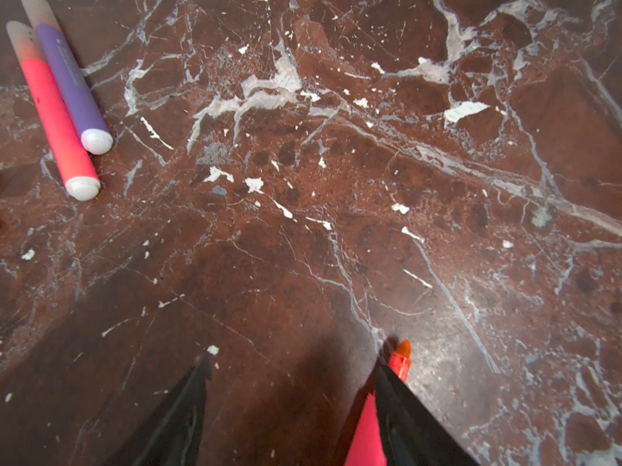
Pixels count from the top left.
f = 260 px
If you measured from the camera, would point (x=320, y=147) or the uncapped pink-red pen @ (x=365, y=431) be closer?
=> the uncapped pink-red pen @ (x=365, y=431)
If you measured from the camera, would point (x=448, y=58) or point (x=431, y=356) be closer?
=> point (x=431, y=356)
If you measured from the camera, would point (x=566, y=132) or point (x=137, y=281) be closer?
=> point (x=137, y=281)
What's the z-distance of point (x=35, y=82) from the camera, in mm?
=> 145 millimeters
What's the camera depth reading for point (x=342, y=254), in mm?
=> 138 millimeters
